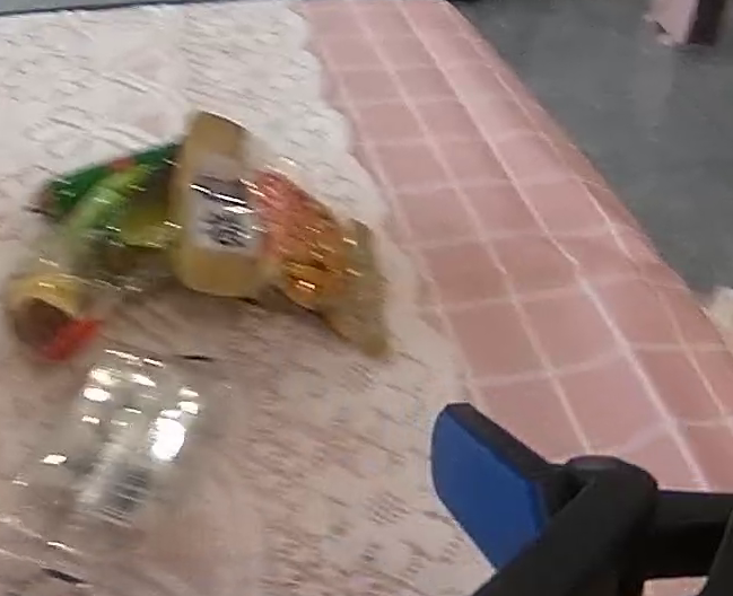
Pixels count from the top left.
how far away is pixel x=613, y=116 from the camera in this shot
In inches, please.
55 in.
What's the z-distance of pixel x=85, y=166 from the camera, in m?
0.44 m.
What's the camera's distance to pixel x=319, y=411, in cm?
34 cm.
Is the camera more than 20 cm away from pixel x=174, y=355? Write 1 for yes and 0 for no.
1
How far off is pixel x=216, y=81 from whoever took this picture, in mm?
522 mm.
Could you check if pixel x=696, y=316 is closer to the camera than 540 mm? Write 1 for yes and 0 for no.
1
